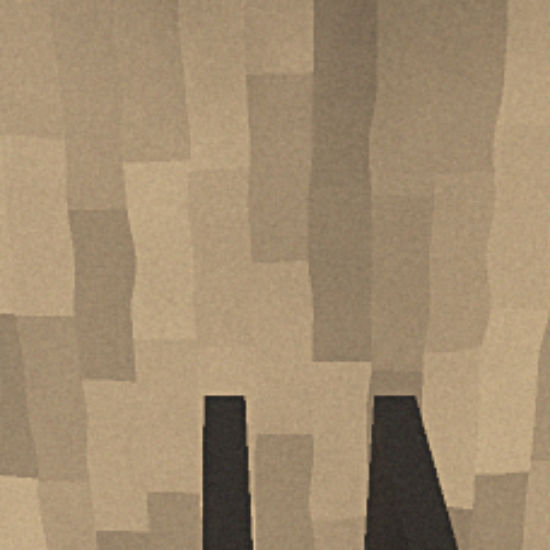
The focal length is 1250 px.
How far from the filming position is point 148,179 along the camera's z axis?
16.6cm

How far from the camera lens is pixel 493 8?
156 mm

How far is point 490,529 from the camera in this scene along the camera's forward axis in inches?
7.61

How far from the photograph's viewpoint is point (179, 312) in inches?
6.91

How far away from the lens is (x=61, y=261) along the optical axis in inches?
6.76

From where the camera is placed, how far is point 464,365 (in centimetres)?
18.0

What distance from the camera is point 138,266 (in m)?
0.17

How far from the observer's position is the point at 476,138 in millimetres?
164

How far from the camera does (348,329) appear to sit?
17.7 centimetres
